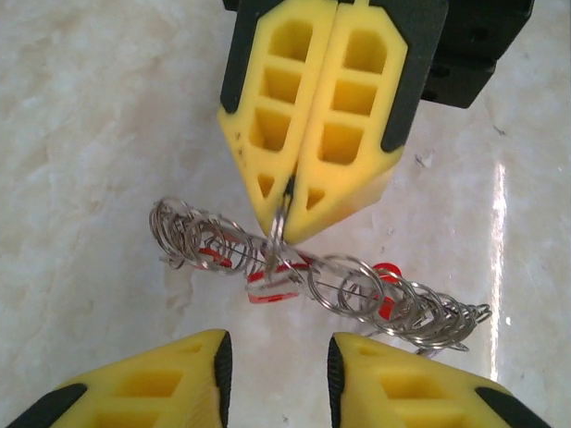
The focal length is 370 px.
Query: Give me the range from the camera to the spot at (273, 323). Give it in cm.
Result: The camera is 26.5 centimetres from the spot at (273, 323).
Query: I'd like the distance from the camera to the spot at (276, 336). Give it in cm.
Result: Its depth is about 26.2 centimetres.
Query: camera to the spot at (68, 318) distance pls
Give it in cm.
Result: About 29.1 centimetres from the camera.
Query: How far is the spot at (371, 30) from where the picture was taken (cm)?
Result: About 9.0 centimetres.
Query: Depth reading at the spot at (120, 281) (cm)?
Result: Approximately 29.3 centimetres.
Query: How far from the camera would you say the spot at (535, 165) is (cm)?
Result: 26.9 centimetres, roughly.
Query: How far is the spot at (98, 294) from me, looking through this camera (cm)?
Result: It's 29.3 centimetres away.
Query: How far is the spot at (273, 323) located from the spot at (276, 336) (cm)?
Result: Just about 1.0 centimetres.
